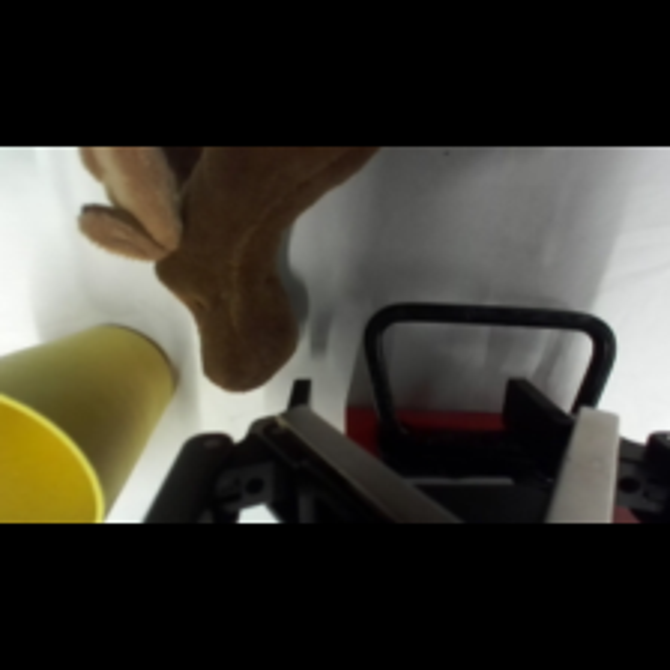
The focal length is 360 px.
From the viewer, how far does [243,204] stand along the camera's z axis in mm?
114

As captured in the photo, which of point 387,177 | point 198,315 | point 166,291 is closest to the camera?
point 198,315

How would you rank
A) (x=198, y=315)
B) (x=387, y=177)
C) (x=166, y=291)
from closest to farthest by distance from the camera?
(x=198, y=315)
(x=387, y=177)
(x=166, y=291)

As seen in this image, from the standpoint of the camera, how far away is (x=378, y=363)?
0.544 feet

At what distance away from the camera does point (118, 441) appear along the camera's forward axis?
13.4 cm

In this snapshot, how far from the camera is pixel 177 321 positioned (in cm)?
18.3

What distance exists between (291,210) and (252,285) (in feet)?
0.097

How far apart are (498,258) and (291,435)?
4.98 inches

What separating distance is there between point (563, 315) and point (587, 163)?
6.5 centimetres

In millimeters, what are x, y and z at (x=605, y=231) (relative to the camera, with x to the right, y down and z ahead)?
(120, -48, 161)

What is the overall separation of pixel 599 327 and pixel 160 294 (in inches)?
8.24

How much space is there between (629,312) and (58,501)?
0.909 ft

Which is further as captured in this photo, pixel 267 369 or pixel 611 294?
pixel 611 294

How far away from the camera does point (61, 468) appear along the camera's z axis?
0.563 ft

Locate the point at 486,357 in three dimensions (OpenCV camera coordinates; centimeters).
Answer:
(7.6, 0.9, 18.5)

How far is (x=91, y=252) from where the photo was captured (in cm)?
17.2

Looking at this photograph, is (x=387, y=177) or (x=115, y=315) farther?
(x=115, y=315)

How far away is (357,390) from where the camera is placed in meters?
0.194

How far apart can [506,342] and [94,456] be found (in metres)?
0.181

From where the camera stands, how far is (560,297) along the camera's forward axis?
0.173 metres

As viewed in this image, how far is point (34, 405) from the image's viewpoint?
112 millimetres

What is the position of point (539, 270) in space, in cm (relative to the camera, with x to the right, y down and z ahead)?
(9.5, -3.2, 16.9)

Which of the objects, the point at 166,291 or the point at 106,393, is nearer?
the point at 106,393
